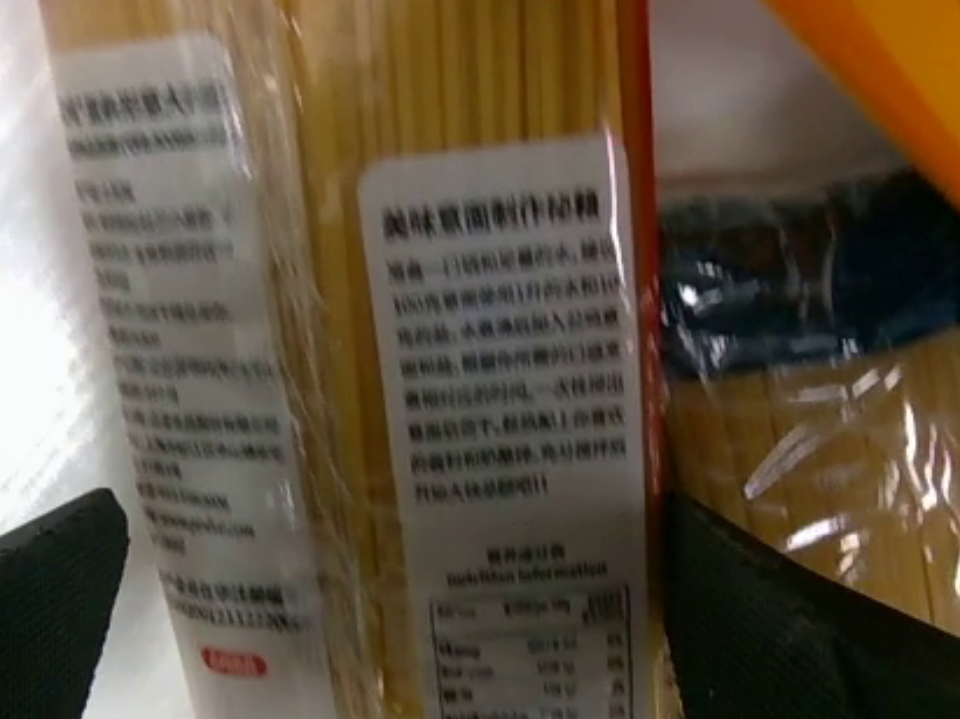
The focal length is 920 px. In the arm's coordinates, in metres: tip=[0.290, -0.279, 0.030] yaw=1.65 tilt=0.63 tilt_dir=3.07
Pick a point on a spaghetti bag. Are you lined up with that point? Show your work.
Spaghetti bag: at (468, 421)
Going straight down, the gripper lands at: (383, 505)
Gap right in the image ≈ 0.011 m
Gap up in the image ≈ 0.020 m
Image right, in the arm's axes = (cos(yaw), sin(yaw)) = (cos(1.65), sin(1.65)) = (-0.079, 0.997)
Image up, in the arm's axes = (-sin(yaw), cos(yaw)) = (-0.997, -0.079)
Move = gap right × image right + gap up × image up = 0.011 × (-0.079, 0.997) + 0.020 × (-0.997, -0.079) = (-0.021, 0.009) m
New position = tip + move = (0.290, -0.279) + (-0.021, 0.009) = (0.269, -0.270) m
Length of the move = √((-0.021)² + 0.009²) = 0.023 m
Lined up (within 0.02 m)? 0.023 ≥ 0.02, so no
